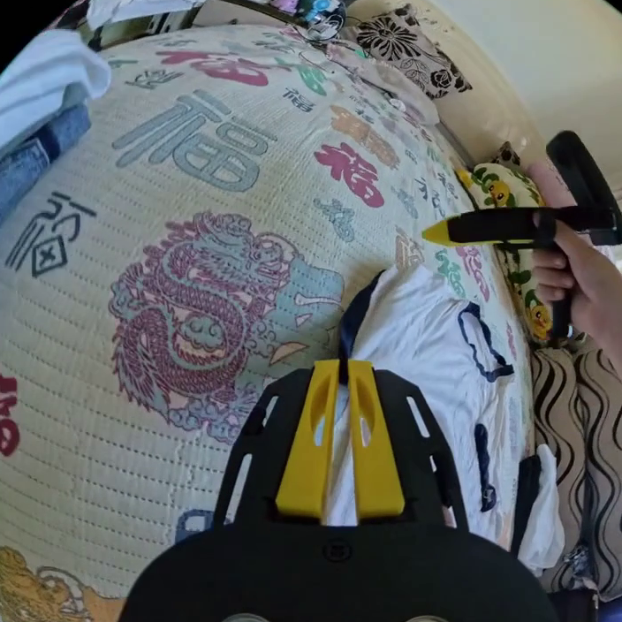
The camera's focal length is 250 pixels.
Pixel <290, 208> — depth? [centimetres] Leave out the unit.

22.3

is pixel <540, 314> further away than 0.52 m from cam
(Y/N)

Y

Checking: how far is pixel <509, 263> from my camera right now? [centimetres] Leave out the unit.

77.7

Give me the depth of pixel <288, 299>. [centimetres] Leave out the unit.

18.7

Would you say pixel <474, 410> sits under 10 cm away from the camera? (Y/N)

N

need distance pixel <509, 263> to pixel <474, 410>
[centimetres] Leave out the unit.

80.7

